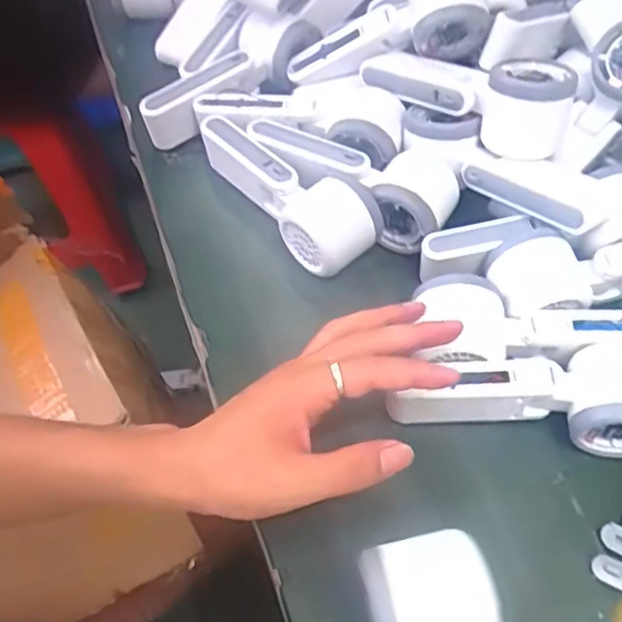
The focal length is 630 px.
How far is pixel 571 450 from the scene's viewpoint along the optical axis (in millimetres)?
380

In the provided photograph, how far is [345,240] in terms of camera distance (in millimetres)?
432

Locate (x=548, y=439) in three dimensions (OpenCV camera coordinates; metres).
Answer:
(0.147, 0.080, 0.384)

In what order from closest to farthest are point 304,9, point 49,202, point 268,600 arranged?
point 304,9 < point 268,600 < point 49,202

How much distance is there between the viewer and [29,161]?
3.197 feet

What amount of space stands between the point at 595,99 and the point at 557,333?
0.618 ft

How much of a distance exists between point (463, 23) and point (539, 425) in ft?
0.98

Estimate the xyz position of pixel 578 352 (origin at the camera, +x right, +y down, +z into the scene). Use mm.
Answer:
(165, 25, 384)

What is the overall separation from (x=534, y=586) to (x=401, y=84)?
356 millimetres

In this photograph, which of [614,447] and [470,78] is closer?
[614,447]

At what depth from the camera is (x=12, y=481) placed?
35.0 cm

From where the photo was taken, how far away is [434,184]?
1.529 ft

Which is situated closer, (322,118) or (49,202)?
(322,118)

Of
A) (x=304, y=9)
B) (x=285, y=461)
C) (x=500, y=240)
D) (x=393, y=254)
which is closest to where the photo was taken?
(x=285, y=461)

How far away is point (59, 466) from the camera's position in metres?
0.34

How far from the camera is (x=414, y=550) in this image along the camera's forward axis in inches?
11.88

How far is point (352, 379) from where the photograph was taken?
32.6cm

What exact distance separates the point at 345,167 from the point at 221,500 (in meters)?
0.25

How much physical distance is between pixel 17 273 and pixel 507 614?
24.31 inches

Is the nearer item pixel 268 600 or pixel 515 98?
pixel 515 98

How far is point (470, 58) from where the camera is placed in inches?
20.26

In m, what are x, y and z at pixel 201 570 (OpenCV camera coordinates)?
(-0.110, 0.261, 0.633)

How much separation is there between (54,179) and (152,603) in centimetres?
68.5
